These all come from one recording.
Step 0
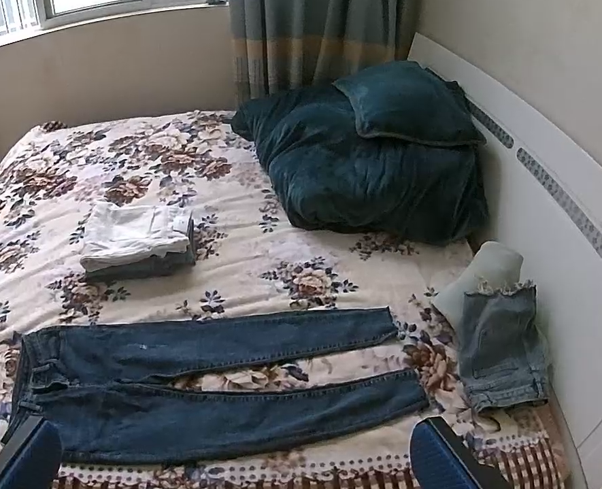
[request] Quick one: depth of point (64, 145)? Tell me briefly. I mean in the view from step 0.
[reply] Maybe 159.6cm.
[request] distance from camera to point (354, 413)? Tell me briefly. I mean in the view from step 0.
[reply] Roughly 77.4cm from the viewpoint.
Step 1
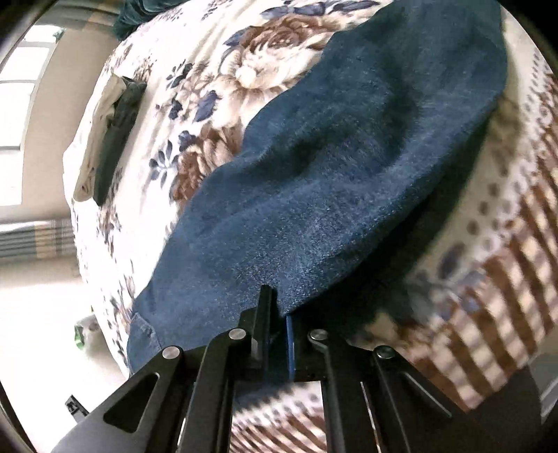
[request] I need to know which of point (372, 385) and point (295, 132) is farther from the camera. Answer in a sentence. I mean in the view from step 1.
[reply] I'd go with point (295, 132).
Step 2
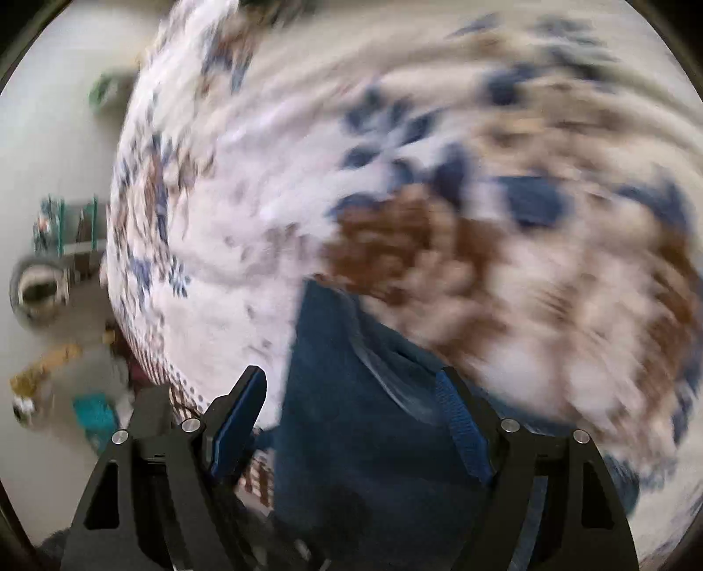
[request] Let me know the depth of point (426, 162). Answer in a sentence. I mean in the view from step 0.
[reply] It's 119.0cm away.
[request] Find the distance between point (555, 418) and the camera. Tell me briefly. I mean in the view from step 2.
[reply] Approximately 13.6cm.
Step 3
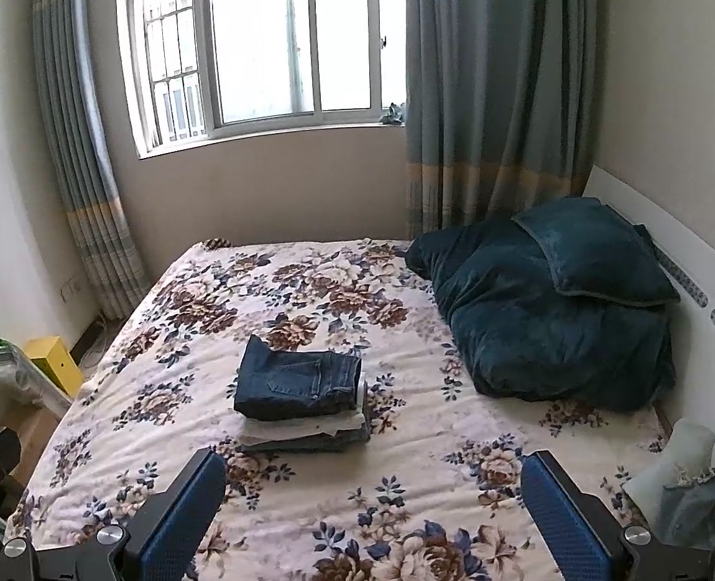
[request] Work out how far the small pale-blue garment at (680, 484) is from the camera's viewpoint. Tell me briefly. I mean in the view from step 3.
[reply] Approximately 48.5cm.
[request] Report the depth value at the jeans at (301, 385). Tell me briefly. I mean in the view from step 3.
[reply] 79.6cm.
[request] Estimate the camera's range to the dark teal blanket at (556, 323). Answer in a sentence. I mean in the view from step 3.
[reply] I'd estimate 85.6cm.
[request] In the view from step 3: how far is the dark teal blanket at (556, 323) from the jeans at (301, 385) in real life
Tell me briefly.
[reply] ~63.1cm
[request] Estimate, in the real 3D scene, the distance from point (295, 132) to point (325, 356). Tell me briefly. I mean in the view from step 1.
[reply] About 13.2cm, straight-line.
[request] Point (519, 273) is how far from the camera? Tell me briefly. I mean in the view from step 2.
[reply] Maybe 13.9cm.
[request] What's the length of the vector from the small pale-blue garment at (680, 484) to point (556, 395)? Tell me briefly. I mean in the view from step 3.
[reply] roughly 42.5cm
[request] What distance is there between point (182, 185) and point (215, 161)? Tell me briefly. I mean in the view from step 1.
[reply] Roughly 6.6cm in a straight line.
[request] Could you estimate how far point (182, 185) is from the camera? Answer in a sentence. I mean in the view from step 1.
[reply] Point (182, 185) sits about 25.3cm away.
